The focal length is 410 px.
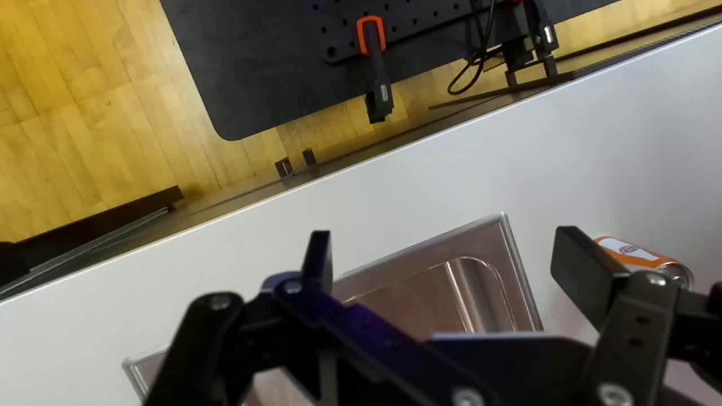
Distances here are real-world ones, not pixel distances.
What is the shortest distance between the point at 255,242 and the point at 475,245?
0.808 ft

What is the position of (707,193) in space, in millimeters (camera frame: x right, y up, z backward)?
(404, 13, -488)

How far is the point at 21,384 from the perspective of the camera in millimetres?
469

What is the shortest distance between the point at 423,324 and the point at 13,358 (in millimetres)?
465

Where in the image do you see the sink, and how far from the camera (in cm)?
(442, 248), 46.8 cm

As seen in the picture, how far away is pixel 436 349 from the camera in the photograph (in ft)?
0.30

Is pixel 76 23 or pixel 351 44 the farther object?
pixel 76 23

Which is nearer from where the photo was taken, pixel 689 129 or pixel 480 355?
pixel 480 355

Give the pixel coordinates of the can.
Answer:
(640, 254)

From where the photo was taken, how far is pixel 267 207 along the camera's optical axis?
1.496 feet

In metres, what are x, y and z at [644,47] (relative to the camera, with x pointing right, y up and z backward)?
(0.313, 0.175, -0.463)

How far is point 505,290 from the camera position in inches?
18.93

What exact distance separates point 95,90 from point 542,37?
1.20m

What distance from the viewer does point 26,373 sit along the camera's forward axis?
468 millimetres

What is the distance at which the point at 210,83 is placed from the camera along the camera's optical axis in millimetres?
466

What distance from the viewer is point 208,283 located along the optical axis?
1.522 feet

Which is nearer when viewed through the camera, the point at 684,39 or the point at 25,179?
the point at 684,39

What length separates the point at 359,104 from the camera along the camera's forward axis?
122.3cm

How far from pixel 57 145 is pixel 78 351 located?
3.165 feet
